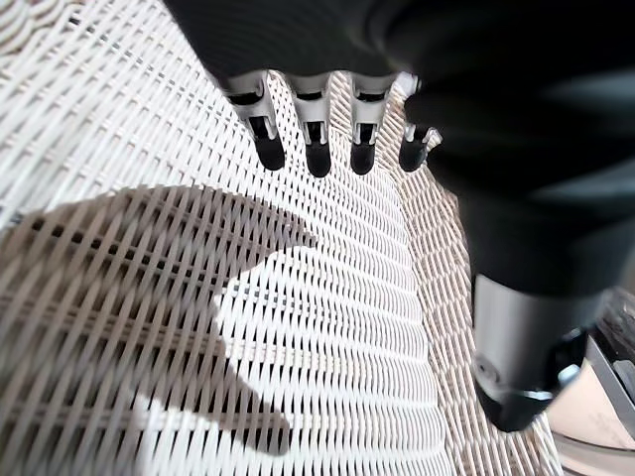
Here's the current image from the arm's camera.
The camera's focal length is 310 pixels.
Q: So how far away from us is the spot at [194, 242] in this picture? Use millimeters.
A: 145 mm
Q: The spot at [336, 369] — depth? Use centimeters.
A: 17.3 cm
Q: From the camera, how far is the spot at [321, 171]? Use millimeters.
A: 145 mm
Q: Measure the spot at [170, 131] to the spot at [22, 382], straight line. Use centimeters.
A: 12.4 cm
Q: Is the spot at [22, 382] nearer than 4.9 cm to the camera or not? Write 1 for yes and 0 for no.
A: 0
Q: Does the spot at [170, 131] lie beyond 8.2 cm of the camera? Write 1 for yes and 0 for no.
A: 1
